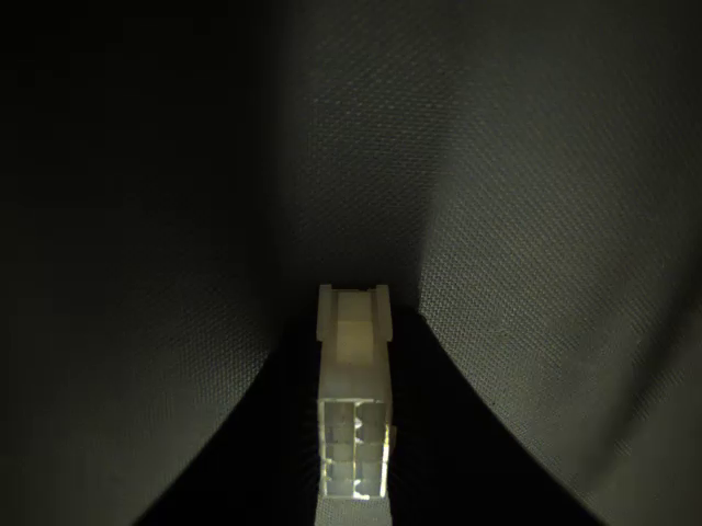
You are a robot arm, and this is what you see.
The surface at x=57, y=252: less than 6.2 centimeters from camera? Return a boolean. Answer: false
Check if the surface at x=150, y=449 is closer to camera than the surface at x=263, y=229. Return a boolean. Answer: false
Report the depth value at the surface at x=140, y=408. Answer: 13.5 centimeters
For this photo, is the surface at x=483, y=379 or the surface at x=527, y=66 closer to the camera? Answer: the surface at x=527, y=66
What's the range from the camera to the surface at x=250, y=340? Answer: 12.9 centimeters
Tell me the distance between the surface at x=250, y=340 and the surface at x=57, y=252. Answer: 3.8 centimeters
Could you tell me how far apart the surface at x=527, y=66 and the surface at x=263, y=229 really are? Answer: 5.1 centimeters
